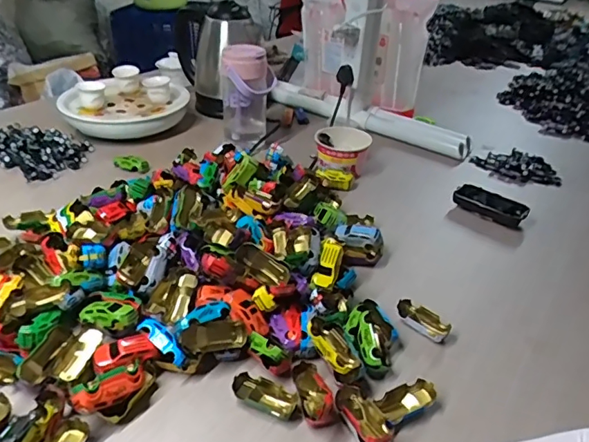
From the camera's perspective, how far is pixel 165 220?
26.02 inches

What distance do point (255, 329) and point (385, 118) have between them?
56.9cm

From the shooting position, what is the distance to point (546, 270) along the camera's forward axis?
687 millimetres

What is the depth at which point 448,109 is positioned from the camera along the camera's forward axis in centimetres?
101.4

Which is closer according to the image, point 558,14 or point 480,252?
point 480,252

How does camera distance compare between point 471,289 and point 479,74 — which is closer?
point 471,289

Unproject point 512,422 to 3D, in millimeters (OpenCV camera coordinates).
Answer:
(209, 193, 474)

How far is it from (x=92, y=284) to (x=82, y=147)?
0.425m

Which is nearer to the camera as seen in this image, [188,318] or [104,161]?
[188,318]

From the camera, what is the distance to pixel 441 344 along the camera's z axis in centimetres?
54.3

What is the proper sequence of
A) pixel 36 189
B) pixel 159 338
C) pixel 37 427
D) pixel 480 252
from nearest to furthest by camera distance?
pixel 37 427 < pixel 159 338 < pixel 480 252 < pixel 36 189

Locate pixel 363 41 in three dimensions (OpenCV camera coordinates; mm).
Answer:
(126, -326, 895)

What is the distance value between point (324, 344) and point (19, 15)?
2302 millimetres

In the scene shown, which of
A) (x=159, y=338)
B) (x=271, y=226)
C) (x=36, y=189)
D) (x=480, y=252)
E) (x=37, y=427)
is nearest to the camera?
(x=37, y=427)

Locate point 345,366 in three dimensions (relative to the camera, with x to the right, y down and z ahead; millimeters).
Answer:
(50, 144, 490)

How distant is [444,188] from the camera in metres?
0.795

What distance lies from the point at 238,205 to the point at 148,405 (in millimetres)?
286

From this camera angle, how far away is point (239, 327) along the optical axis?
0.518m

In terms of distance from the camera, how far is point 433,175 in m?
0.838

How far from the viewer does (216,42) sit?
101.9 centimetres

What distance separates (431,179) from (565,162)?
0.715 feet

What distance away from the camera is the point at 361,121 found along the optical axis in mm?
961

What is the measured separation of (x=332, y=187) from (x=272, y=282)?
29.9 cm
